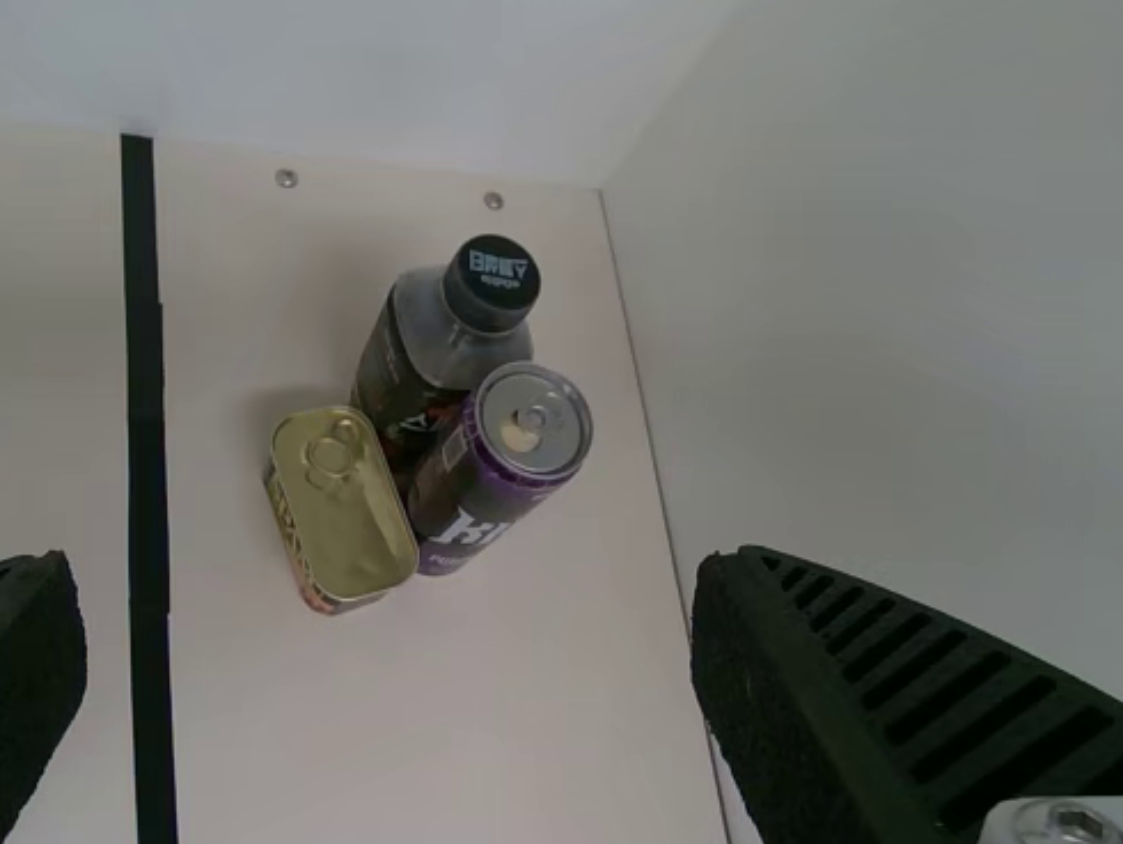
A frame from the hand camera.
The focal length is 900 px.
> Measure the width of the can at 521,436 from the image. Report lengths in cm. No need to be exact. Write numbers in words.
five centimetres
